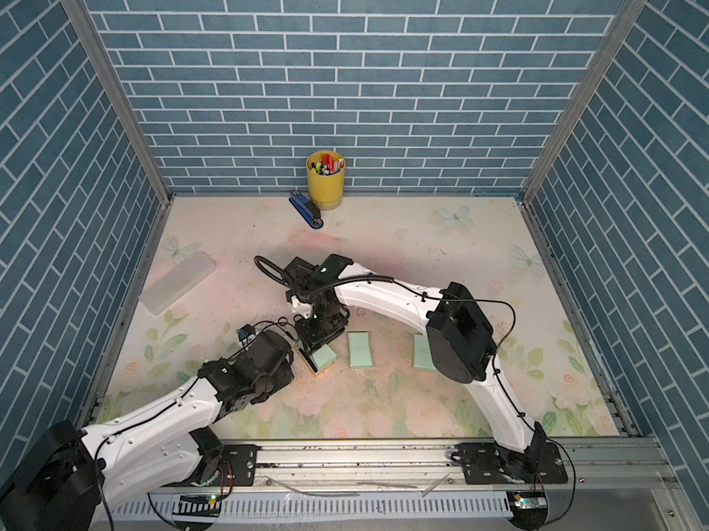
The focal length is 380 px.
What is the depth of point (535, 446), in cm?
65.0
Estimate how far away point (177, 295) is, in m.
0.991
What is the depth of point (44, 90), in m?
0.748
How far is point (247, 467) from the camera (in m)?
0.744
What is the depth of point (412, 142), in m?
1.119
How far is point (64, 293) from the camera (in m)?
0.810
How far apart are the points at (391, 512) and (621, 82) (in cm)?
104.6
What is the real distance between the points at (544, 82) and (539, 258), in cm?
48.0
